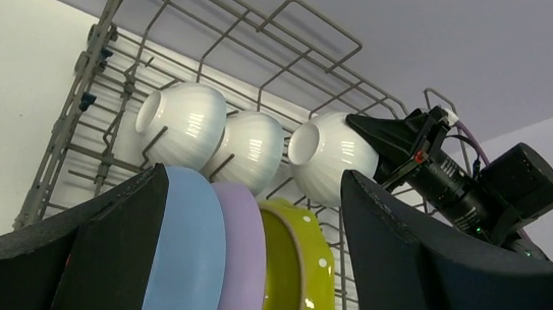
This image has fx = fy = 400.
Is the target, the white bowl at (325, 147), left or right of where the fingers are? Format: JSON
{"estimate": "right"}
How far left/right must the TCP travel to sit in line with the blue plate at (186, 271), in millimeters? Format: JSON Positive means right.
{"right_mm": -48}
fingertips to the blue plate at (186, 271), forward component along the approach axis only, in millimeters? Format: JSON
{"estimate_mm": 12}
